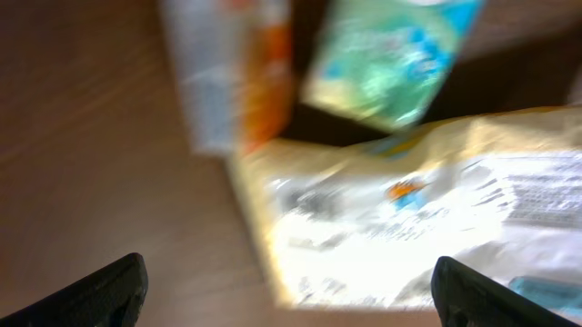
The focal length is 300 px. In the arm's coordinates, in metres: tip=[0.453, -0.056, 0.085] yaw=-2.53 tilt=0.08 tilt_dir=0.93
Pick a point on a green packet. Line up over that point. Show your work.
Green packet: at (393, 40)
Where the gripper would land: (297, 188)
Error right in the image: about 0.038 m
Error up in the image: about 0.065 m
Image right, in the arm's axes = (cos(yaw), sin(yaw)) = (cos(-2.53), sin(-2.53)) = (-0.819, -0.574)
Image up, in the arm's axes = (-sin(yaw), cos(yaw)) = (0.574, -0.819)
Move = error right * image right + error up * image up = 0.038 * (-0.819, -0.574) + 0.065 * (0.574, -0.819) = (0.006, -0.075) m
New position = tip + move = (0.453, -0.056) + (0.006, -0.075) = (0.459, -0.131) m
Distance to move = sqrt(0.006^2 + (-0.075)^2) = 0.075 m
Lined up already (within 0.02 m)? 0.075 >= 0.02, so no
